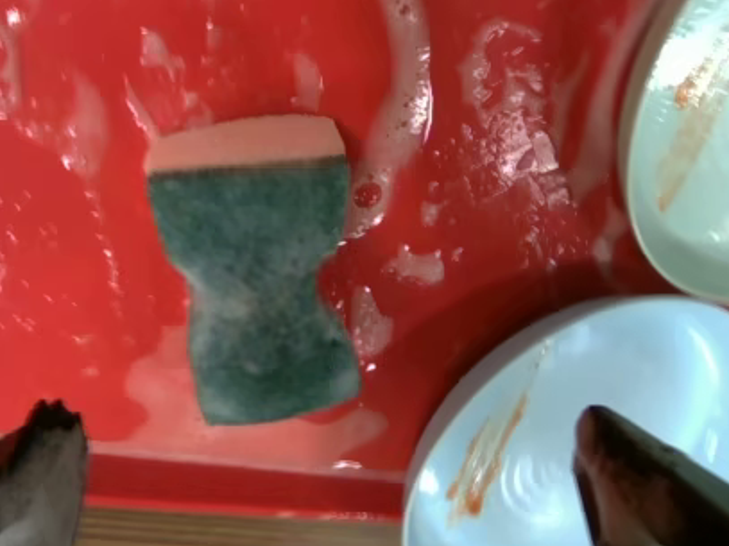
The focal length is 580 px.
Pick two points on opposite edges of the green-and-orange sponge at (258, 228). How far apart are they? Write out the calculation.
Real size ≈ 9.5 cm
Edge pixels: (235, 121), (300, 415)
Size in pixels = sqrt((300 - 235)^2 + (415 - 121)^2) = 301 px
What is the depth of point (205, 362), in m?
0.179
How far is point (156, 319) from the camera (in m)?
0.202
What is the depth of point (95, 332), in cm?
19.9
